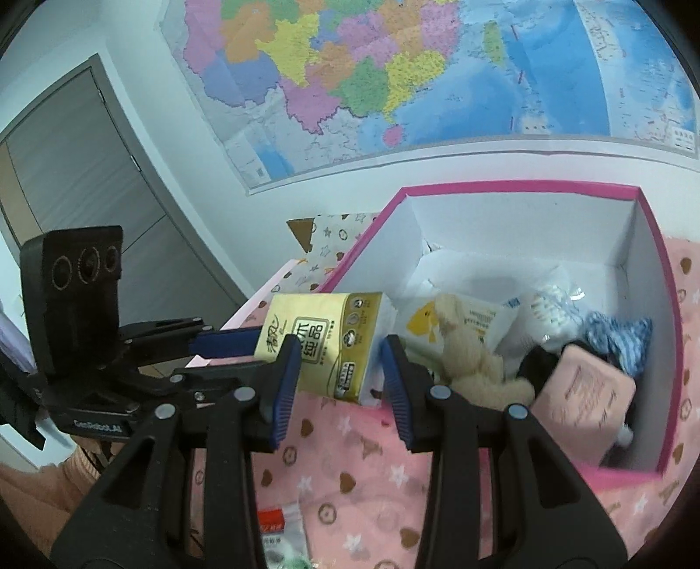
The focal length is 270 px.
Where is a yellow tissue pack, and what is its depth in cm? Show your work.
Location: (341, 331)
Endpoints: (314, 393), (332, 293)
Span in pixels = √((332 - 314)² + (393 - 293)²) = 102 px
Real span ≈ 4.9 cm
Depth = focal length · real span / span in pixels = 270 · 4.9 / 102 = 13.0 cm
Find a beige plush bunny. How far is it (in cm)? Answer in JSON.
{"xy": [475, 372], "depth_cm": 16.3}
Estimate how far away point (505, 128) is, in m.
0.215
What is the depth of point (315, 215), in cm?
57.3
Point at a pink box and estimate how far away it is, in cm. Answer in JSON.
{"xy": [482, 240], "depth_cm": 29.8}
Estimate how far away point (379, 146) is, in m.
0.343
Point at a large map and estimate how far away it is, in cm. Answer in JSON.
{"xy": [297, 86], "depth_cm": 34.0}
